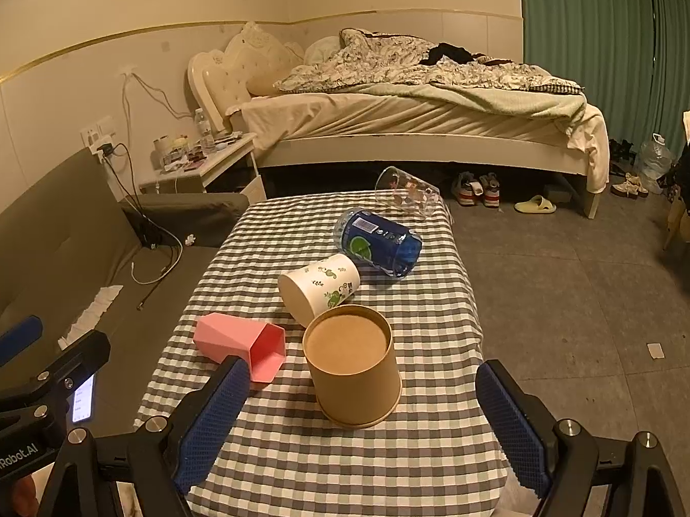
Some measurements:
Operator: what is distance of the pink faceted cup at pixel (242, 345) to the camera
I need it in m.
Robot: 0.283 m.
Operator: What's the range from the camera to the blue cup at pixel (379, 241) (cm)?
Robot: 39.5 cm.
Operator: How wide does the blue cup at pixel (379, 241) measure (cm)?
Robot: 6.9 cm.
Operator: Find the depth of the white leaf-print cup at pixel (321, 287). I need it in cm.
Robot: 34.4 cm.
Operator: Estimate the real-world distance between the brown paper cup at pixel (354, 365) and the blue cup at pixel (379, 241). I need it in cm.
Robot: 19.6 cm.
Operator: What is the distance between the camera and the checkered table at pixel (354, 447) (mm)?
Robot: 255 mm.
